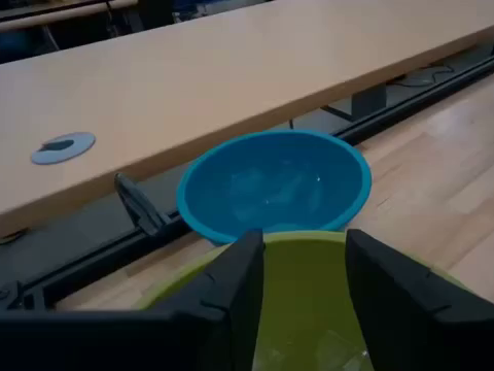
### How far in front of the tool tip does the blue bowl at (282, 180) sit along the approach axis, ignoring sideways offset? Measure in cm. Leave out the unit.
21.1

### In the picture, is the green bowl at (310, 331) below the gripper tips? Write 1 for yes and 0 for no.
1

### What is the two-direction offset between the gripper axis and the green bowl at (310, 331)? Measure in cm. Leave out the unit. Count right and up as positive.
[0.8, -10.0]

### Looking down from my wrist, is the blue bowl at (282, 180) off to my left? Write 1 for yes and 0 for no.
1

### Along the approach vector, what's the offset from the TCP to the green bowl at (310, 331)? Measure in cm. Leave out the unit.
6.9

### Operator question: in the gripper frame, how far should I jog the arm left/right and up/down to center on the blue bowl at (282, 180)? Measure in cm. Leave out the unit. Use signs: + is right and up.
[-1.0, -4.8]

